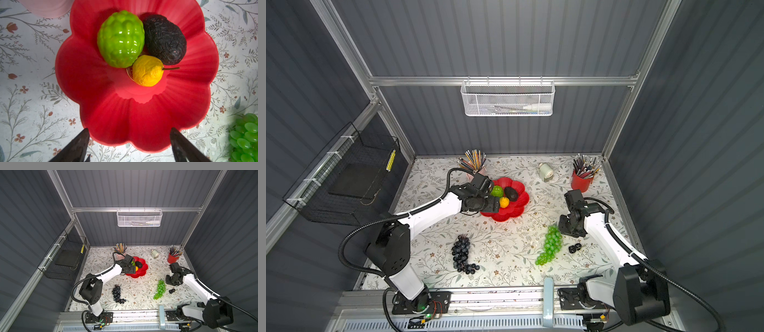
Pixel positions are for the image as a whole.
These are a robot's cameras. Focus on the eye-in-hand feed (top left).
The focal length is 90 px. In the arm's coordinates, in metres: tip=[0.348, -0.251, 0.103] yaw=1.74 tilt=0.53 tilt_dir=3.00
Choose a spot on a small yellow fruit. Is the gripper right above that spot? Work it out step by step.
Small yellow fruit: at (147, 71)
Spot straight below the gripper: (121, 112)
Error right in the picture ≈ 0.035 m
Error up in the picture ≈ 0.066 m
Picture right, in the arm's axes = (cos(yaw), sin(yaw)) = (cos(1.74), sin(1.74)) = (-0.168, 0.986)
Picture up, in the arm's axes = (-sin(yaw), cos(yaw)) = (-0.986, -0.168)
Move = error right * picture right + error up * picture up = 0.035 * (-0.168, 0.986) + 0.066 * (-0.986, -0.168) = (-0.071, 0.023) m
New position = tip + move = (0.348, -0.251) + (-0.071, 0.023) = (0.277, -0.228) m
Length of the move = sqrt((-0.071)^2 + 0.023^2) = 0.075 m
Lined up (within 0.02 m)? 0.075 >= 0.02, so no
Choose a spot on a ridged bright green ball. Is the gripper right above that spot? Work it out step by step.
Ridged bright green ball: at (120, 39)
Spot straight below the gripper: (121, 112)
Error right in the picture ≈ -0.007 m
Error up in the picture ≈ 0.098 m
Picture right, in the arm's axes = (cos(yaw), sin(yaw)) = (cos(1.74), sin(1.74)) = (-0.168, 0.986)
Picture up, in the arm's axes = (-sin(yaw), cos(yaw)) = (-0.986, -0.168)
Move = error right * picture right + error up * picture up = -0.007 * (-0.168, 0.986) + 0.098 * (-0.986, -0.168) = (-0.095, -0.023) m
New position = tip + move = (0.348, -0.251) + (-0.095, -0.023) = (0.253, -0.274) m
Length of the move = sqrt((-0.095)^2 + (-0.023)^2) = 0.098 m
Lined up (within 0.02 m)? 0.098 >= 0.02, so no
